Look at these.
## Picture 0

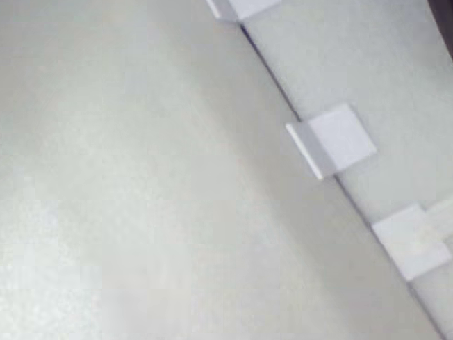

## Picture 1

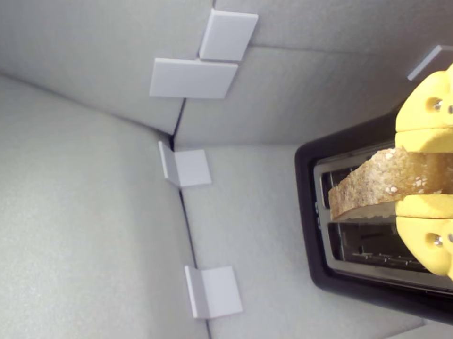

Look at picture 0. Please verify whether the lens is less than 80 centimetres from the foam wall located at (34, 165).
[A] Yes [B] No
A
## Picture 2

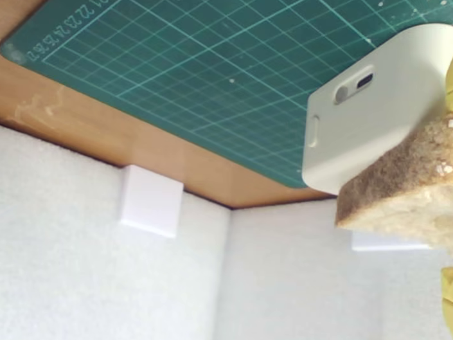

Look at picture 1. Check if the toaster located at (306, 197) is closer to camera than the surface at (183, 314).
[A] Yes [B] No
B
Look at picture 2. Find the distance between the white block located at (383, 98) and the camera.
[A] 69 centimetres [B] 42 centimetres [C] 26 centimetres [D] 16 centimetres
C
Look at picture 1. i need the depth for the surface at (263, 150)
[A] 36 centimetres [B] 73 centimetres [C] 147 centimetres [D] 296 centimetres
B
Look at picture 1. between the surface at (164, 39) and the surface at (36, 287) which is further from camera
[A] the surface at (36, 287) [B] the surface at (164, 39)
B
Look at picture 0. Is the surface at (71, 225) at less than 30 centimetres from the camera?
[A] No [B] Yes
A
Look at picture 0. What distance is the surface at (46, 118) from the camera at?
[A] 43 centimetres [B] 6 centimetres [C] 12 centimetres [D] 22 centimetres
A
